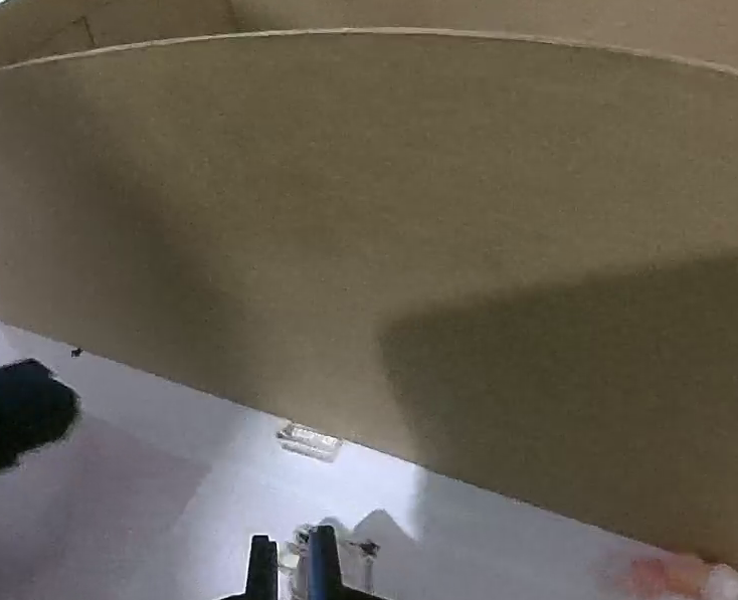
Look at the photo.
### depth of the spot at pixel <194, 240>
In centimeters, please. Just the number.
12.4

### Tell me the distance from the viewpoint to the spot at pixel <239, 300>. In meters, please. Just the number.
0.134

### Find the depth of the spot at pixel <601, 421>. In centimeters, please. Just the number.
10.7

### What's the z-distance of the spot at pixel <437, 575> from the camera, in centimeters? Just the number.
13.3

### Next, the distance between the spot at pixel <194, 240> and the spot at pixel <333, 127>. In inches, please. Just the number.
2.0

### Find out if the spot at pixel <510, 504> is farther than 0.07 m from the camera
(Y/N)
Y

